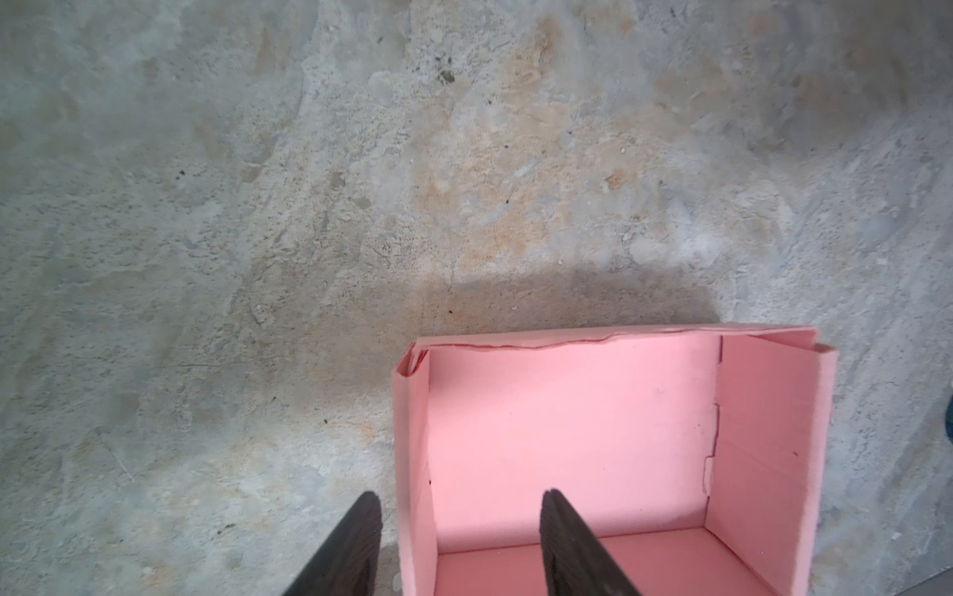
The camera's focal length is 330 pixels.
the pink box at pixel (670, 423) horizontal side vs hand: right
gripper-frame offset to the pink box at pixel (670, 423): right by 10.5 cm, then down by 2.9 cm, then forward by 6.2 cm
